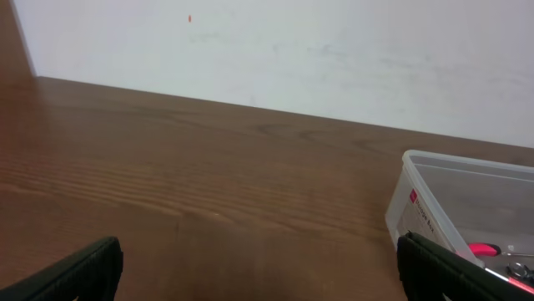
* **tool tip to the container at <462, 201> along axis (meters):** 0.22
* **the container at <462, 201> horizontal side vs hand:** right
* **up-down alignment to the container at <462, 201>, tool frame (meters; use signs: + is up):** -0.14
